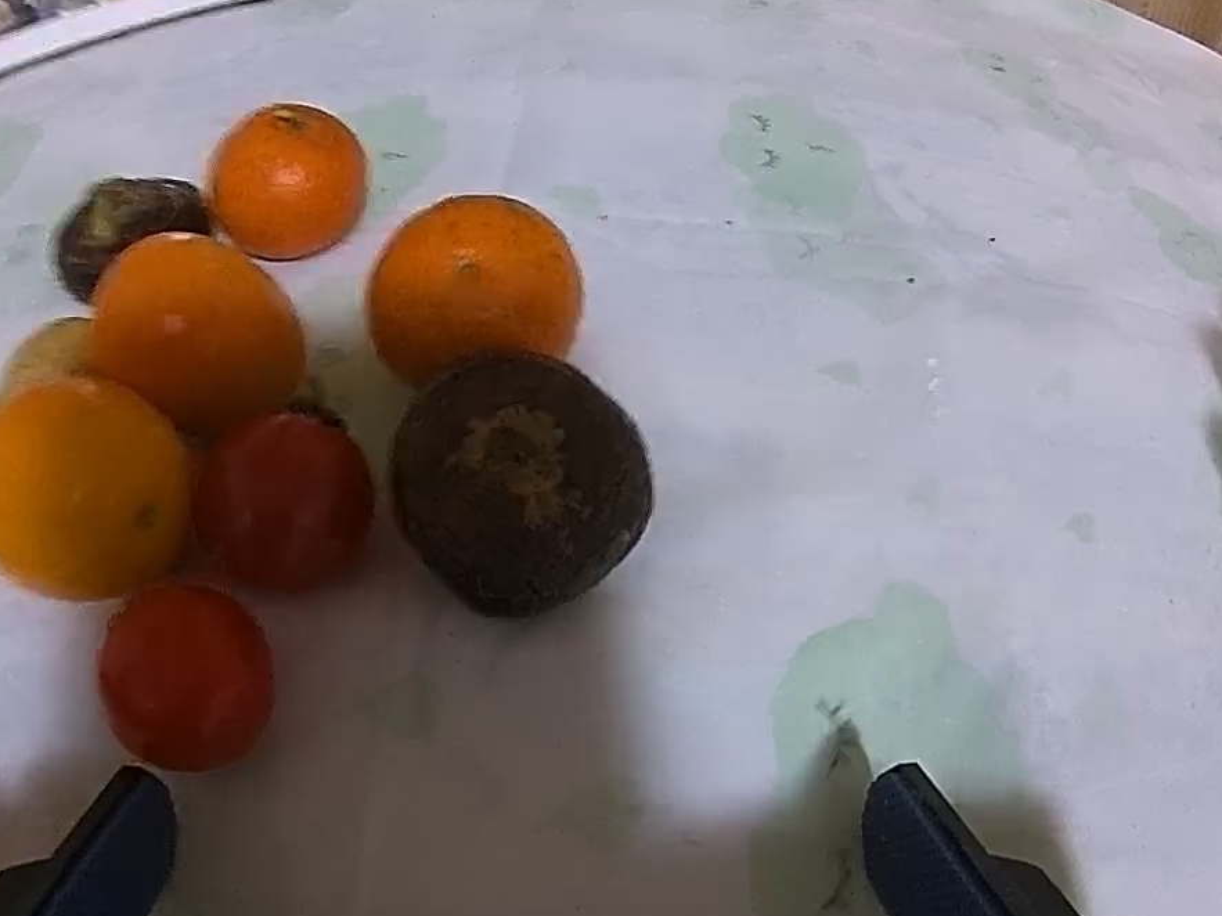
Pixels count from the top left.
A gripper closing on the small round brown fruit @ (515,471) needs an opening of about 3.9 centimetres.
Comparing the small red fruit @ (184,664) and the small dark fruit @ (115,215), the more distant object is the small dark fruit.
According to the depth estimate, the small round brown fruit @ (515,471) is 12.2 centimetres from the camera.
